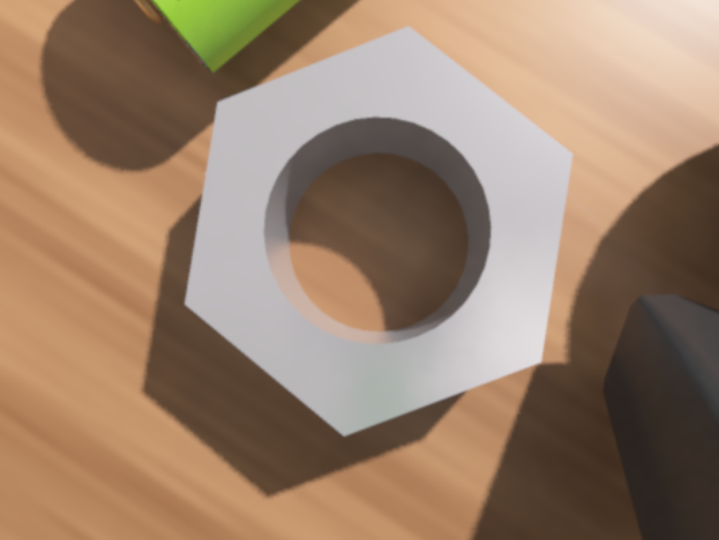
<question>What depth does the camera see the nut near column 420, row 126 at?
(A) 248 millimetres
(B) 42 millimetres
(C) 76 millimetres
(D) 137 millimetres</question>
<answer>C</answer>
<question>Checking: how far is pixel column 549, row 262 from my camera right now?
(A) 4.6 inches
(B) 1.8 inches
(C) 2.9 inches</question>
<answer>C</answer>
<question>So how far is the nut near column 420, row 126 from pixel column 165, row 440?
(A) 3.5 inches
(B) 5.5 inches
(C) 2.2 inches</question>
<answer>C</answer>
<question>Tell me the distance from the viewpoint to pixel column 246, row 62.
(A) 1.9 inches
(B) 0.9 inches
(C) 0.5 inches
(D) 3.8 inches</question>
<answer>D</answer>
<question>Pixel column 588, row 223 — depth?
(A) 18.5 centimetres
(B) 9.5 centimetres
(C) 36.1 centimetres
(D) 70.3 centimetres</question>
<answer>B</answer>
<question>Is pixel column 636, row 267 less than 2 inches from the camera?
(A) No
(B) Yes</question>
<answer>A</answer>
